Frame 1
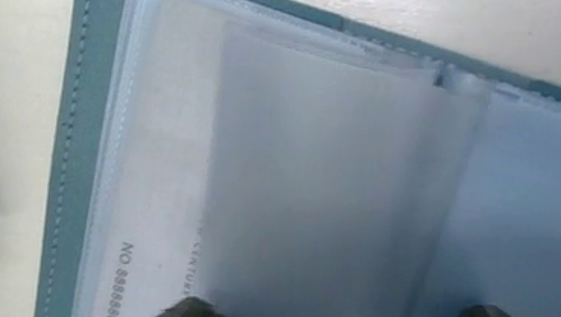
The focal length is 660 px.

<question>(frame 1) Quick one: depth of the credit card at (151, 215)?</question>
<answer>The credit card at (151, 215) appears at a camera distance of 6.2 in.</answer>
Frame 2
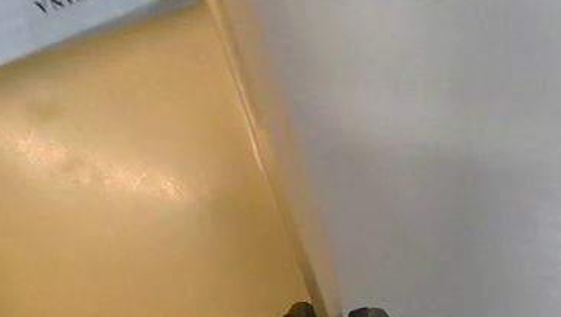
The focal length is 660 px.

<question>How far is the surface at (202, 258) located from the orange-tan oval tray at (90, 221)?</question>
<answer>The Euclidean distance from the surface at (202, 258) to the orange-tan oval tray at (90, 221) measures 1.1 in.</answer>
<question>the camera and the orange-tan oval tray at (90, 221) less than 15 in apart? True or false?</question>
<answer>true</answer>
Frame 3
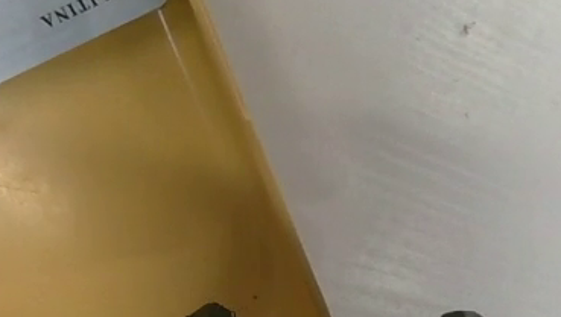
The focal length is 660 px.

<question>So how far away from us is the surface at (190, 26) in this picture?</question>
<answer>The distance between the lens and the surface at (190, 26) is 6.3 in.</answer>
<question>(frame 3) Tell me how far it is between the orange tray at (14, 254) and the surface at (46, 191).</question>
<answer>The estimated distance from the surface at (46, 191) to the orange tray at (14, 254) is 0.7 in.</answer>
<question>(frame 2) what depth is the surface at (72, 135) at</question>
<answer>Along the camera's viewing axis, the surface at (72, 135) is 6.1 in out.</answer>
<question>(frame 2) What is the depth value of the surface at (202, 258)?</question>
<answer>The surface at (202, 258) lies at roughly 6.3 in from the camera.</answer>
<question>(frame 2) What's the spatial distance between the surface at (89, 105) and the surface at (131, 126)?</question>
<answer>Between the surface at (89, 105) and the surface at (131, 126), the distance is 0.4 in.</answer>
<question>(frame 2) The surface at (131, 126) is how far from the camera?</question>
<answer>Measured from the camera, the surface at (131, 126) is 6.0 in away.</answer>
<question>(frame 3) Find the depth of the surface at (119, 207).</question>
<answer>The surface at (119, 207) sits 6.6 in from the camera.</answer>
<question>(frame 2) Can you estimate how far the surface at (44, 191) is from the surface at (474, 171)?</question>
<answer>The real-world distance between the surface at (474, 171) and the surface at (44, 191) is approximately 4.0 in.</answer>
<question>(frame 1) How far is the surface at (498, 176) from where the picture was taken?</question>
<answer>The estimated depth of the surface at (498, 176) from the camera is 5.4 in.</answer>
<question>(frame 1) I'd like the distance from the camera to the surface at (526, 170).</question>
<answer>The z-distance from the camera to the surface at (526, 170) is 5.3 in.</answer>
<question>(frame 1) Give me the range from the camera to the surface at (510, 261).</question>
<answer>The camera is separated from the surface at (510, 261) by 5.5 in.</answer>
